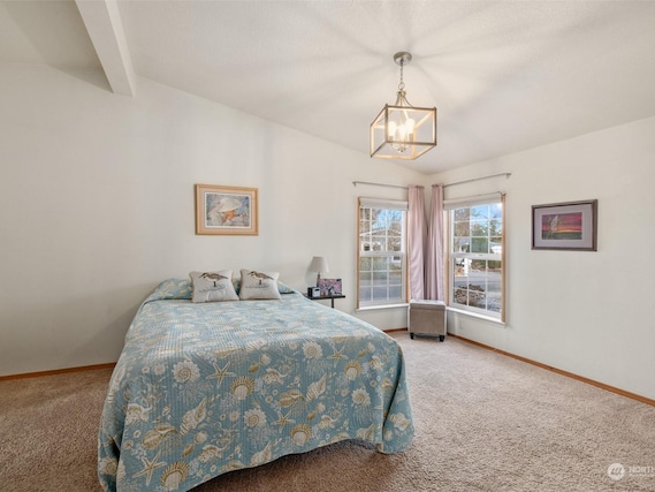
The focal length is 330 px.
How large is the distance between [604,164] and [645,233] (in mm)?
679

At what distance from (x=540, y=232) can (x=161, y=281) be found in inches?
157

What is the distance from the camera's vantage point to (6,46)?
2753 mm

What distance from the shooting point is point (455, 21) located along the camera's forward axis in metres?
2.05

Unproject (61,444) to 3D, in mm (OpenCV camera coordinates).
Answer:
(-1664, 1238, 2042)

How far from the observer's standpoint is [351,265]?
4.42 metres

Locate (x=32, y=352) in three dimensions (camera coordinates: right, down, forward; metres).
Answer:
(-2.78, 1.00, 3.08)

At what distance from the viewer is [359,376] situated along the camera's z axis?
193 cm

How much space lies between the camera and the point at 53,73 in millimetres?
3099

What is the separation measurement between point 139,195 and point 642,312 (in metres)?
4.69

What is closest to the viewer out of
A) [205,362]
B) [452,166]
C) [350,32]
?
[205,362]

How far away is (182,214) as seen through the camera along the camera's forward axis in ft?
11.7

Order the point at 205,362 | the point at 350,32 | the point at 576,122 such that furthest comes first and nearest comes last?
the point at 576,122 > the point at 350,32 > the point at 205,362

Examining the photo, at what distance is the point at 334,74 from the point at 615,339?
332 cm

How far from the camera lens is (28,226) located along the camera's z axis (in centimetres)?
304

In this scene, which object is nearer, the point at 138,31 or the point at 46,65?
the point at 138,31

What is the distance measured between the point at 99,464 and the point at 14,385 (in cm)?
228

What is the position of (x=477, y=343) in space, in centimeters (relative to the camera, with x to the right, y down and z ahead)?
(186, 121, 410)

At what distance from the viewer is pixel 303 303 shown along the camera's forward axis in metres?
3.02

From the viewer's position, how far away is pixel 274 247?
3973 millimetres

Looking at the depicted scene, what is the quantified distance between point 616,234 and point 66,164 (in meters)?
5.07

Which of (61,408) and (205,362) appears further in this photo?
(61,408)

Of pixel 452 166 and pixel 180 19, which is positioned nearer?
pixel 180 19
